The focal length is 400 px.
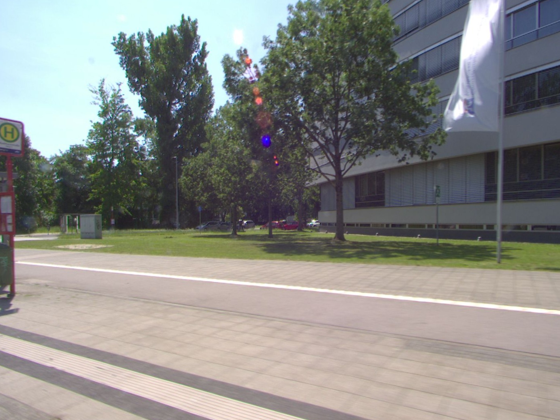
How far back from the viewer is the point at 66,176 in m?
67.1

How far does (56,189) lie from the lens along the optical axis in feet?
232

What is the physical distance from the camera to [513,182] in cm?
2056

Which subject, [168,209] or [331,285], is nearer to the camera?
[331,285]

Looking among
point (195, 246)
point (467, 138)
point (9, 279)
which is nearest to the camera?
point (9, 279)

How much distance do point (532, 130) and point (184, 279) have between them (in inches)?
729

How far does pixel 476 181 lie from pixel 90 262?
65.6 ft

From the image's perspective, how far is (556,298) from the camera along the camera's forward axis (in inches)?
234

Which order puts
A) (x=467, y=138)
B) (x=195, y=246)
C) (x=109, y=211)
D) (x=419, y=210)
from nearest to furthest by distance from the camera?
(x=195, y=246) → (x=467, y=138) → (x=419, y=210) → (x=109, y=211)

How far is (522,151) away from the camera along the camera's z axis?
66.1 feet

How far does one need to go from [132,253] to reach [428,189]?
18675 mm

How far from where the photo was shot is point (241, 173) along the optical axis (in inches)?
986

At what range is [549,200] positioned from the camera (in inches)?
753

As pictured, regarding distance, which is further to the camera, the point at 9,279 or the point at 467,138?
the point at 467,138

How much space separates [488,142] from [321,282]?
57.4 ft

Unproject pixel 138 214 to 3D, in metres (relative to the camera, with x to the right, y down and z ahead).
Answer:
(-26.72, 0.88, 76.09)

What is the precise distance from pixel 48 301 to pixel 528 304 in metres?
7.51

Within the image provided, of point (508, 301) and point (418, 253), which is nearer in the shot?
point (508, 301)

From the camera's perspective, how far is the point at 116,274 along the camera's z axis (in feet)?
31.9

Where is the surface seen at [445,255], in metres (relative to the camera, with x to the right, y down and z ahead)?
(5.17, 1.35, 12.20)

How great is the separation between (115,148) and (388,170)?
145 feet

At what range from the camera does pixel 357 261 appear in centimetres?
1071

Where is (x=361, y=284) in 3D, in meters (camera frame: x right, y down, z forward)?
(1.54, 1.36, 7.45)
